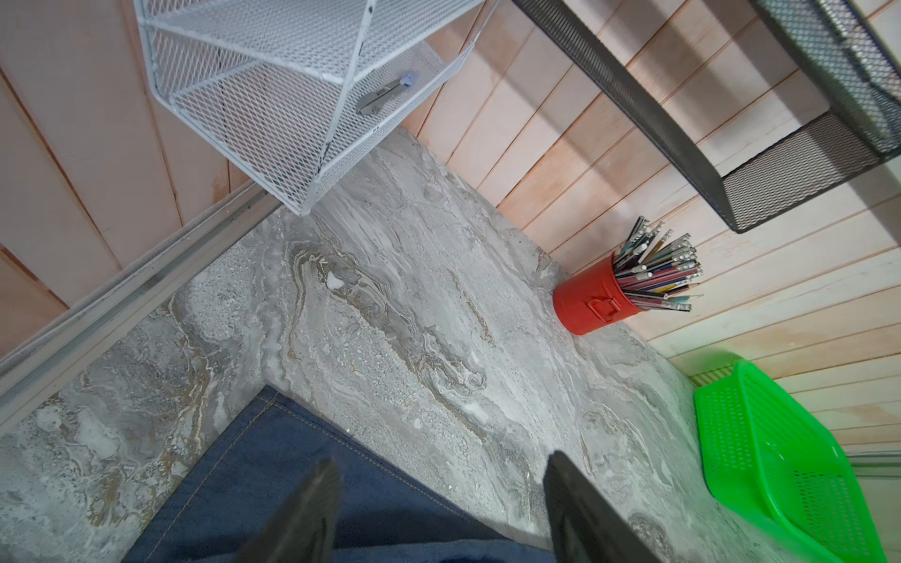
Q1. Where do I need to move, side to side and up and down, to be pointing at the leg hem at 233,477?
(a) 169 millimeters to the right; 158 millimeters down (b) 169 millimeters to the left; 158 millimeters down (c) 169 millimeters to the left; 158 millimeters up (d) 169 millimeters to the right; 158 millimeters up
A1. b

Q2. I need the approach-axis distance from the fingertips to the leg hem at 233,477.
(a) 109 millimeters (b) 76 millimeters (c) 225 millimeters (d) 157 millimeters
A2. a

